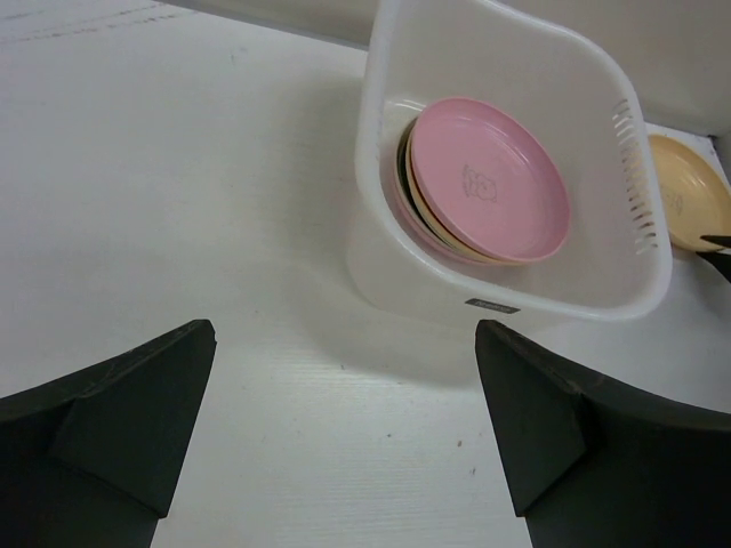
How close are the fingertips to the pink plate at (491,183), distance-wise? 387 millimetres
